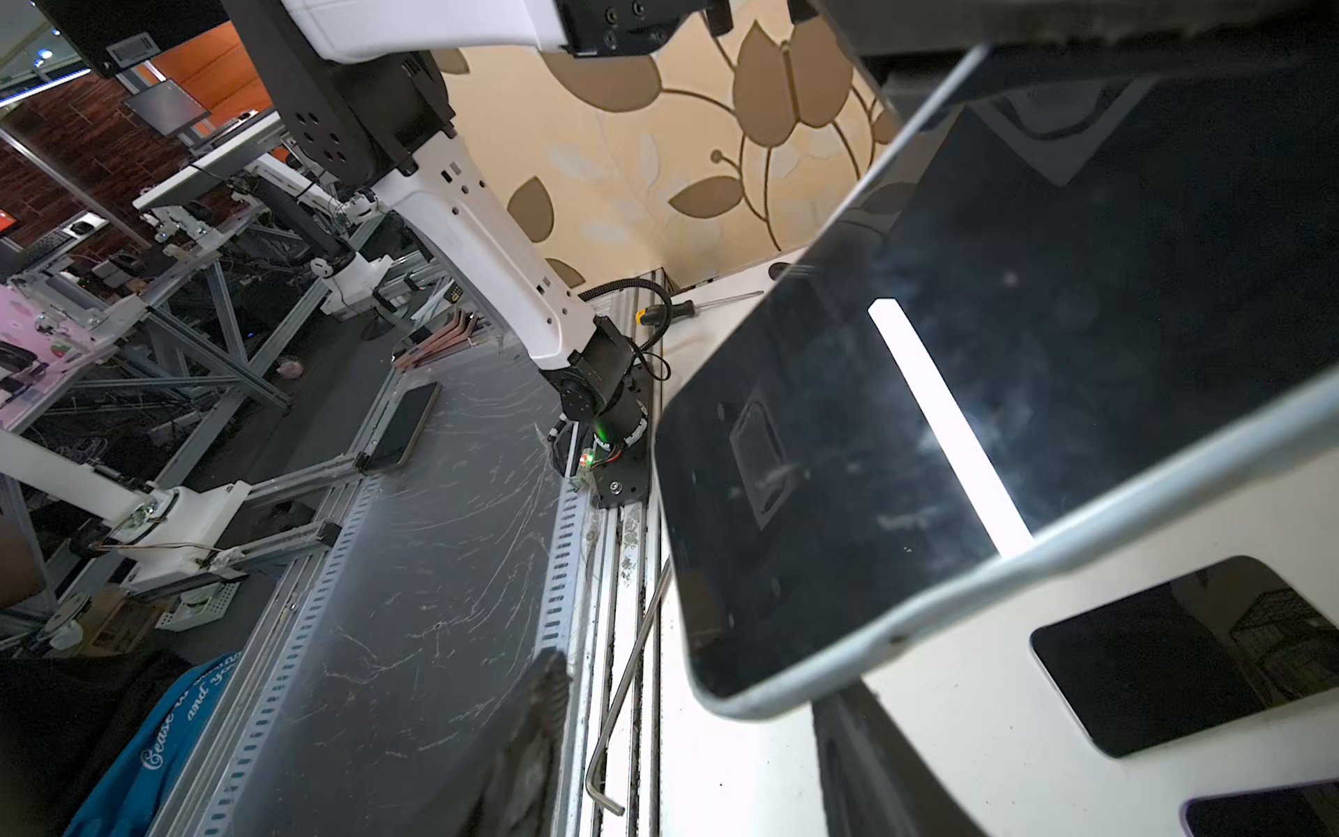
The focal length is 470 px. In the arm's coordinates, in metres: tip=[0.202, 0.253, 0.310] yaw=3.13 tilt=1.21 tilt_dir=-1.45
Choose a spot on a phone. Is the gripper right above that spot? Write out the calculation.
Phone: pixel (1025, 350)
Where the gripper would land: (681, 675)
Offset right in the image ~ 0.065 m
Offset up in the image ~ 0.023 m
Image right, in the arm's axes = (cos(yaw), sin(yaw)) = (cos(3.13), sin(3.13)) = (-1.000, 0.012)
Image up, in the arm's axes = (-sin(yaw), cos(yaw)) = (-0.012, -1.000)
Move = offset right * image right + offset up * image up = 0.065 * (-1.000, 0.012) + 0.023 * (-0.012, -1.000) = (-0.065, -0.022) m
New position = tip + move = (0.202, 0.253) + (-0.065, -0.022) = (0.137, 0.231) m
Distance to move = sqrt((-0.065)**2 + (-0.022)**2) = 0.069 m
Lined up (within 0.02 m)? 0.069 >= 0.02, so no
